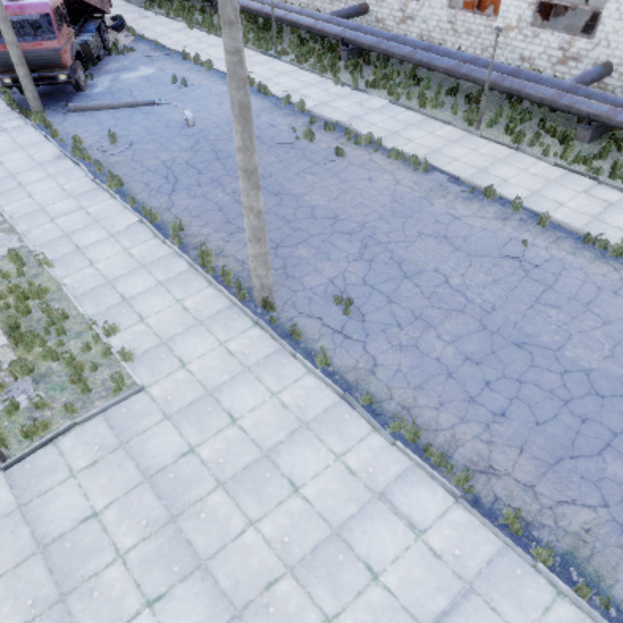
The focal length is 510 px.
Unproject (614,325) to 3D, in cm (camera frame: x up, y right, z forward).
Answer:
(-38, 702, 1188)

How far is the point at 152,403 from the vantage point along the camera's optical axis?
1052 centimetres

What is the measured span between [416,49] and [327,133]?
256 inches

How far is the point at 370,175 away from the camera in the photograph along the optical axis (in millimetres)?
17390

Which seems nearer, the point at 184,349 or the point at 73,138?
the point at 184,349

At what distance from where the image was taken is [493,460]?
9259 millimetres

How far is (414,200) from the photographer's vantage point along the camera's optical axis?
16.1 m

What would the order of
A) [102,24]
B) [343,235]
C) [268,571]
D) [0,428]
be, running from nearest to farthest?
1. [268,571]
2. [0,428]
3. [343,235]
4. [102,24]

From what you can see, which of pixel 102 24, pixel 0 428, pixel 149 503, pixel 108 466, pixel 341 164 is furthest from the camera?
pixel 102 24

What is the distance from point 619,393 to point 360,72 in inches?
761

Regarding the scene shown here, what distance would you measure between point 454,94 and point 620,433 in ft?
54.9

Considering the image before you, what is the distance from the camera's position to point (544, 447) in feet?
31.2

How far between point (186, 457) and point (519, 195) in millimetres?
12709

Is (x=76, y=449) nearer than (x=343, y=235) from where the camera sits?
Yes

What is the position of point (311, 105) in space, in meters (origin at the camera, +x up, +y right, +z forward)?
(8.50, -0.02, 21.78)

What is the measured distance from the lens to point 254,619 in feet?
24.4

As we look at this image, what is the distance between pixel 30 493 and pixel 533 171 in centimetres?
1690

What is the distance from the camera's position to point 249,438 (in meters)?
9.83

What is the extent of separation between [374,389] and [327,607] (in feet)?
14.5

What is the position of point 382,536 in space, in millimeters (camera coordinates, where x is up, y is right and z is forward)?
(-3815, 1197, 8327)

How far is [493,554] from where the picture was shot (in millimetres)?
8084

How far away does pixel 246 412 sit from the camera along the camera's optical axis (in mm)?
10284

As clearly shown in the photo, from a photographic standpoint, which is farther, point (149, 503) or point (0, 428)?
point (0, 428)
